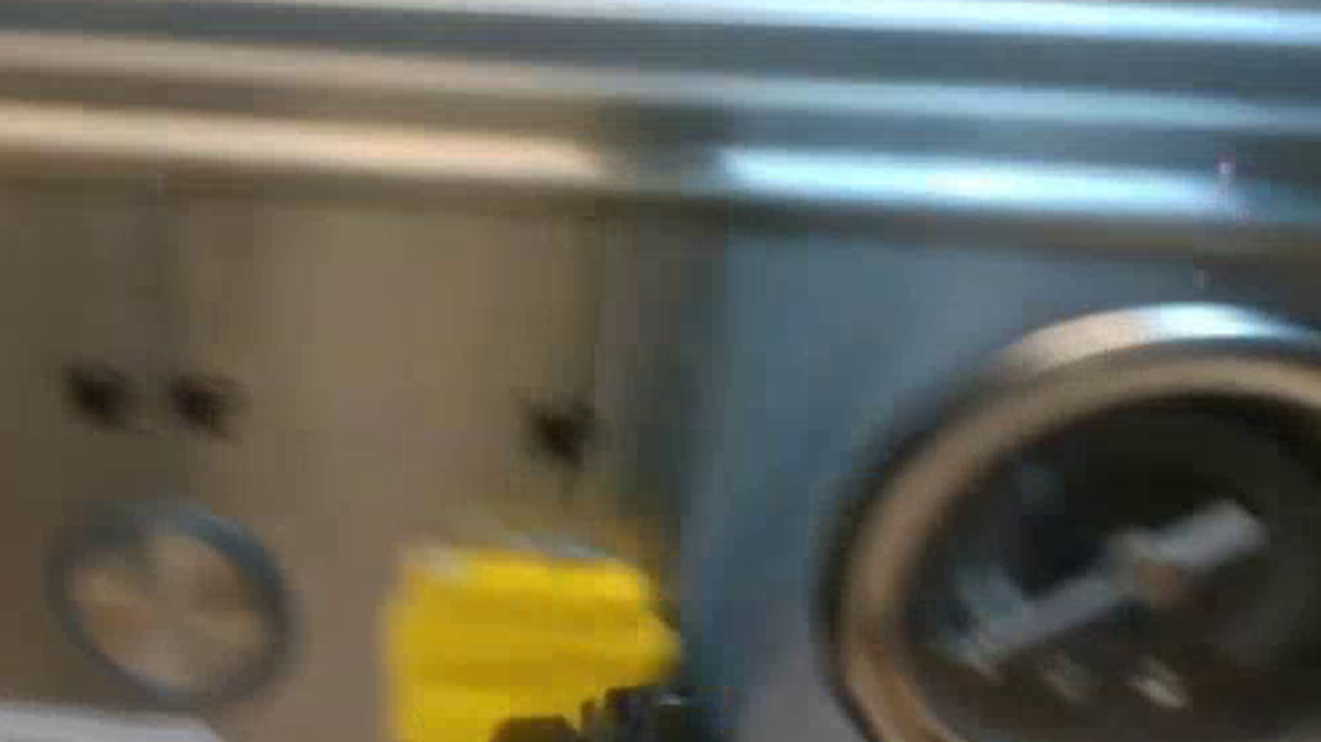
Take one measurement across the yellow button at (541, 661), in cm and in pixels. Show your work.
Physical span: about 2.2 cm
Edge pixels: (382, 661), (673, 661)
Span in pixels = 673 - 382 = 291 px
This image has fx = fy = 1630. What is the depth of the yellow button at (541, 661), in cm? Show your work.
Depth = focal length * physical span / span in pixels = 1630 * 2.2 / 291 = 12.3 cm
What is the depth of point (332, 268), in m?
0.112
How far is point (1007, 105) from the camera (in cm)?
9.9
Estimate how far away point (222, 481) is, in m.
0.123
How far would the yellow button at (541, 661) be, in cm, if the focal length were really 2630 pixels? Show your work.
Depth = focal length * physical span / span in pixels = 2630 * 2.2 / 291 = 19.9 cm
